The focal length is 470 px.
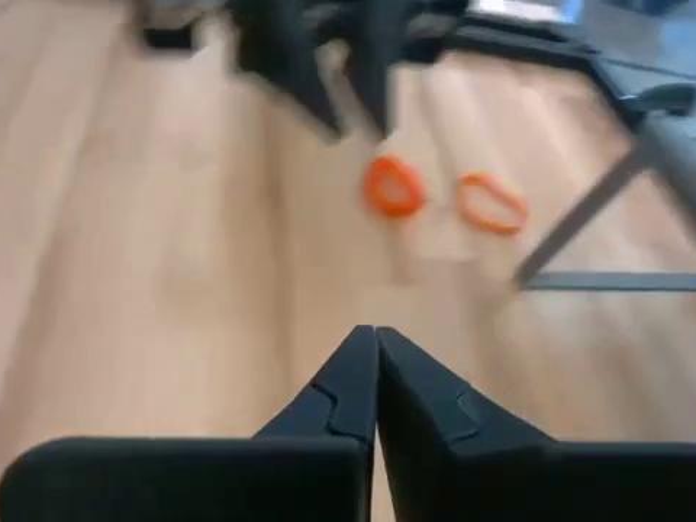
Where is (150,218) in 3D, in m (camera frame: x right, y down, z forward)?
(-0.125, -0.027, 0.292)

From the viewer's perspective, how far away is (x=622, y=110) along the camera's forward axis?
531 mm

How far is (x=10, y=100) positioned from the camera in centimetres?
32.5

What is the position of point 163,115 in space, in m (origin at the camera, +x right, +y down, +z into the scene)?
(-0.141, -0.111, 0.354)

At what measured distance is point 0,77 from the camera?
33.6 centimetres

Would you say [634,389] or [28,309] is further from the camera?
[634,389]

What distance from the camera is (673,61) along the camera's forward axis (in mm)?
3143

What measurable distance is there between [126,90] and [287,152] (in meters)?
0.136

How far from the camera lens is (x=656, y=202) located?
449mm

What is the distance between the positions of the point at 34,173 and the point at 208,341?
16.4 centimetres

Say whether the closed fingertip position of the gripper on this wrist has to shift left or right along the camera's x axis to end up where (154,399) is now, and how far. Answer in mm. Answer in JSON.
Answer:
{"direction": "left", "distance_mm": 103}

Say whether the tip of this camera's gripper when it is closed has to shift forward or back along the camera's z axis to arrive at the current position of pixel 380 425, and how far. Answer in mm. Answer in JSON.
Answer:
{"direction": "back", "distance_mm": 19}

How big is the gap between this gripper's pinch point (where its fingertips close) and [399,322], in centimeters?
18.3

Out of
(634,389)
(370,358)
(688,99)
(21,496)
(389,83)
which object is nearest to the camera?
(21,496)

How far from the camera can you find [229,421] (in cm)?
22.9

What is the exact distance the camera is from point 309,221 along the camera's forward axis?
32.4 centimetres

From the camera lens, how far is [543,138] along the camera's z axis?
0.470 m

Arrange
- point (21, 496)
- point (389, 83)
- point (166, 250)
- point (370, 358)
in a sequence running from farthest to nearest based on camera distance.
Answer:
point (166, 250) → point (389, 83) → point (370, 358) → point (21, 496)

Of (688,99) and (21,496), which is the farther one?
(688,99)

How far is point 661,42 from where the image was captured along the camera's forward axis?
3.303m

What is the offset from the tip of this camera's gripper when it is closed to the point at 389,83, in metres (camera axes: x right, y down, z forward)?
(0.012, -0.105, 0.117)

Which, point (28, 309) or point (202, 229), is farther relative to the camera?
point (202, 229)

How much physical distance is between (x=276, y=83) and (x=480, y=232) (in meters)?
0.197

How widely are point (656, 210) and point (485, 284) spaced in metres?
0.229

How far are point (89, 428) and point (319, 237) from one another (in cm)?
17.3

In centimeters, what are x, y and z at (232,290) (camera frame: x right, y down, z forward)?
(-6.8, 1.8, 27.5)

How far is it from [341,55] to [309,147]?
11.7 centimetres
